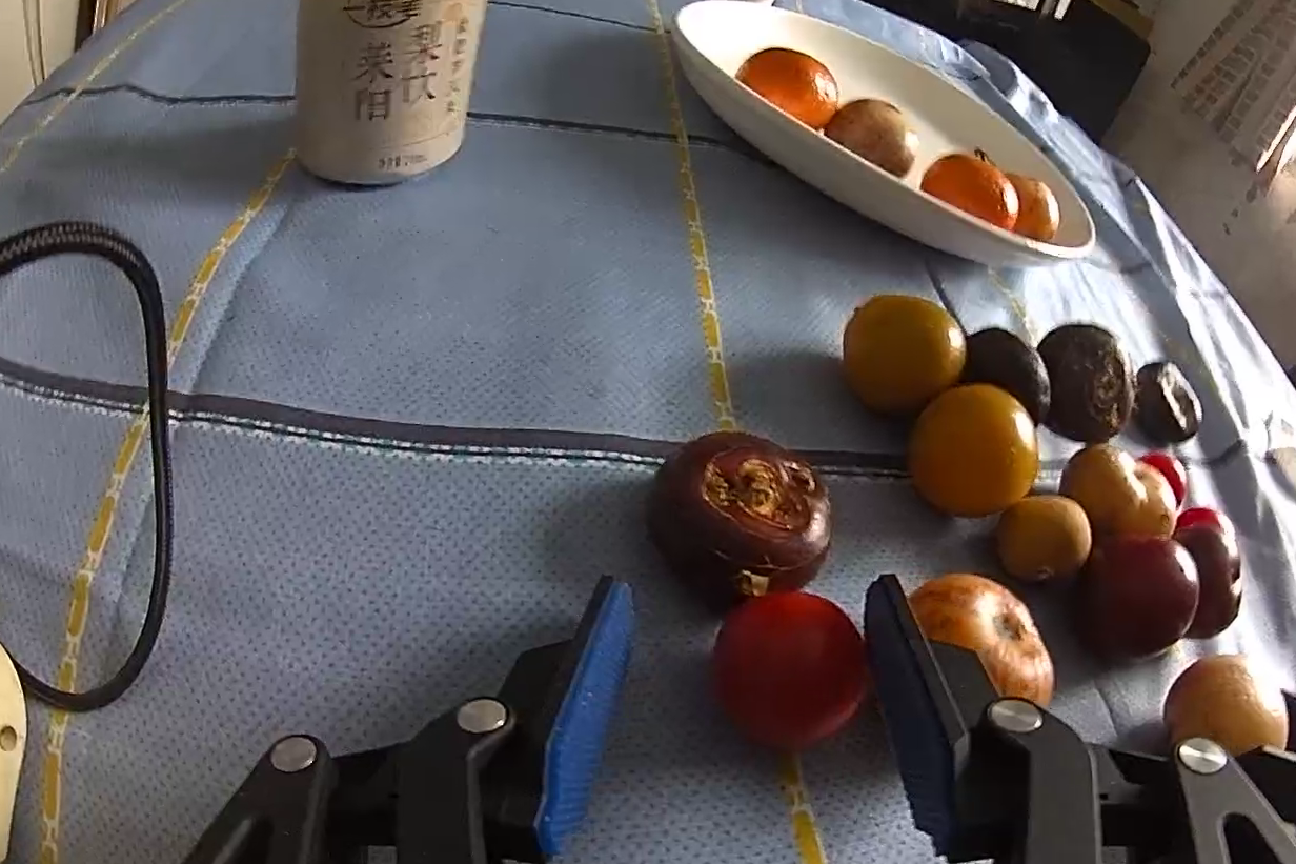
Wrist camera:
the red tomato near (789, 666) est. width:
1.1 inches
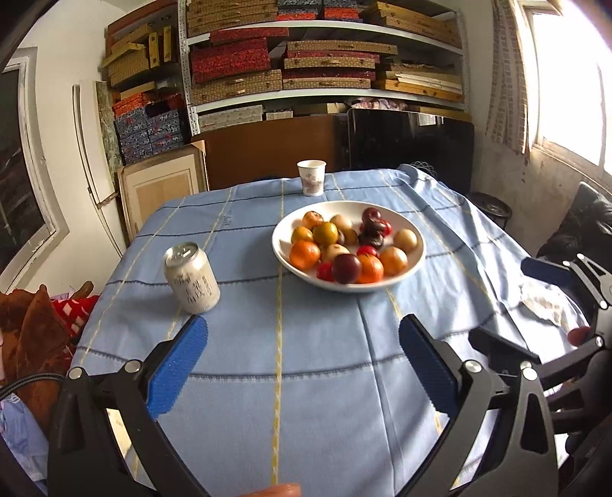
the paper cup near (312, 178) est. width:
2.4 inches
